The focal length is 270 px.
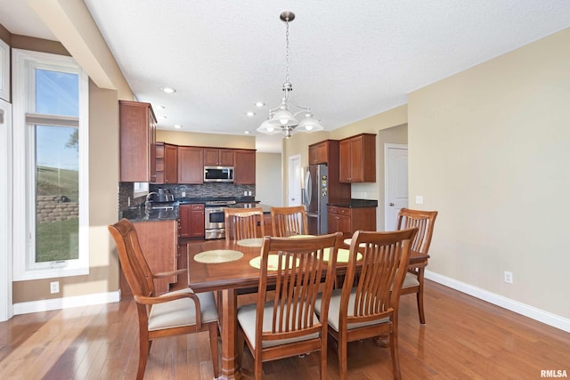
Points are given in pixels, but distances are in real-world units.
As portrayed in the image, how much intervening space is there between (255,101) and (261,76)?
1.05 m

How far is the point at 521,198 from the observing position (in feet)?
8.90

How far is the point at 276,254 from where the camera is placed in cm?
203

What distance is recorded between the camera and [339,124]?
605cm

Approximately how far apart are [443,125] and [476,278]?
1903 millimetres

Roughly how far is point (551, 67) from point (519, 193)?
1.19m

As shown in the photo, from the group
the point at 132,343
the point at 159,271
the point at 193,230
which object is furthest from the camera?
the point at 193,230

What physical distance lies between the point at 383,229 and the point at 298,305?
4.01m

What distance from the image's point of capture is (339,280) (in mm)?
2395

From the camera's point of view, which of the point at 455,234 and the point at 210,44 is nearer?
the point at 210,44

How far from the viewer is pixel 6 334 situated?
2297mm

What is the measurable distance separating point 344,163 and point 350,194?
2.50 ft

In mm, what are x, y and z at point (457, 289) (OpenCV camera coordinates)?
(2115, 1224, 3326)

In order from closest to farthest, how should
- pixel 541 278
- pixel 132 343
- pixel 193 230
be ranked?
1. pixel 132 343
2. pixel 541 278
3. pixel 193 230

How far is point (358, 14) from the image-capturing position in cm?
220

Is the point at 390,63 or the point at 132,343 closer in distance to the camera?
the point at 132,343

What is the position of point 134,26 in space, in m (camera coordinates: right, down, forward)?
(-1.32, -1.44, 2.38)

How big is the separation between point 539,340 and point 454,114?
2.45 meters

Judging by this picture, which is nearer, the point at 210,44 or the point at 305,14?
the point at 305,14

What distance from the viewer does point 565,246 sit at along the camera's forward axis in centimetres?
242

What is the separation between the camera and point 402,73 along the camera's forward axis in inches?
131

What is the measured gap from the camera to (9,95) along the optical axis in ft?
8.32

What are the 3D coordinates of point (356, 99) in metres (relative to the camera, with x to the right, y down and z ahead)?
(1.14, -1.45, 4.32)
